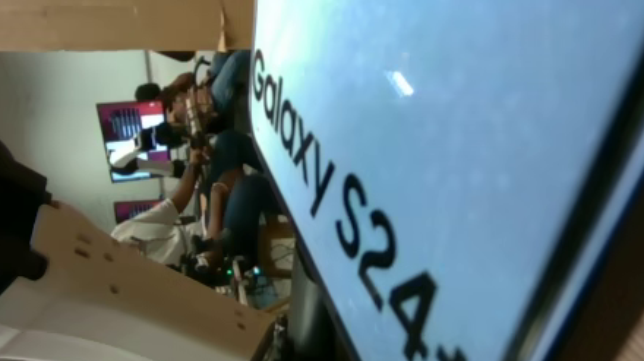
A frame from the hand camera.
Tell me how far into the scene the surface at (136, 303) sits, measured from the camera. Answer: 232mm
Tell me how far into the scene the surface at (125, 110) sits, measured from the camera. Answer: 3433mm
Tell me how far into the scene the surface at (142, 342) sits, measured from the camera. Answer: 235mm
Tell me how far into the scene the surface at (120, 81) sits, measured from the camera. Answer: 3428mm
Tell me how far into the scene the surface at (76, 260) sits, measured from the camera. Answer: 221mm
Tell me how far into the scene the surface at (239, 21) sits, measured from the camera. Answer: 736mm
